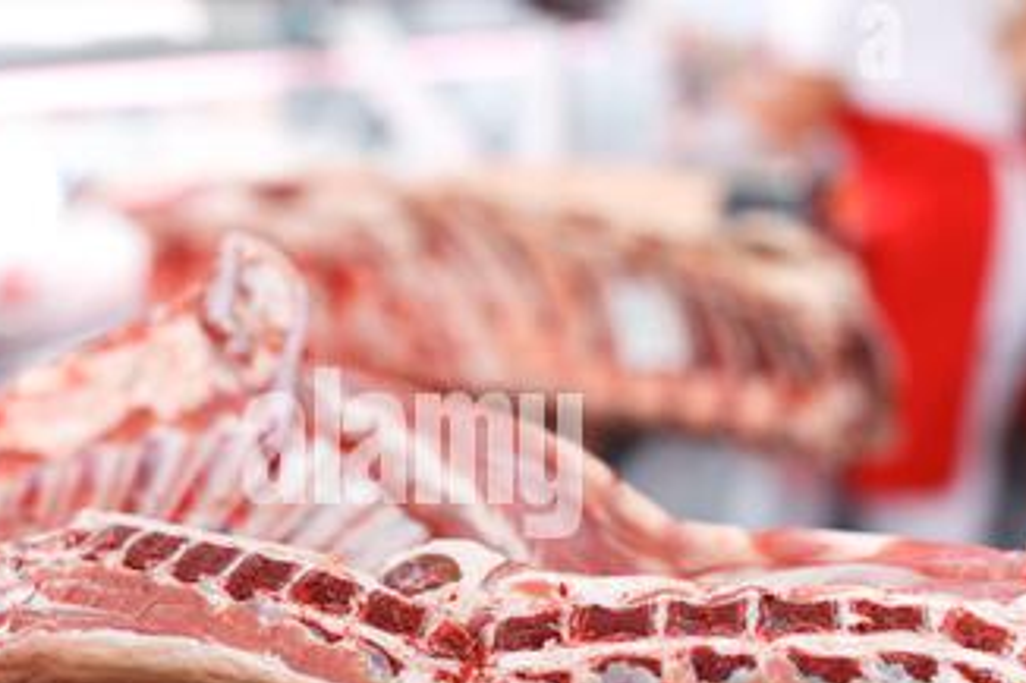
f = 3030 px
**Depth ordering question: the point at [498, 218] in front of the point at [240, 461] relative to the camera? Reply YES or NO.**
NO.

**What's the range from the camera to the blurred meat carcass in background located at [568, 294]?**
9.5 feet.

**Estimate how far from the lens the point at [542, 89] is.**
10.6 feet.

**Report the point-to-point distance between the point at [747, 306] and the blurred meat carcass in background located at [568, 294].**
0.6 feet.

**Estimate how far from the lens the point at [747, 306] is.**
9.7 feet.

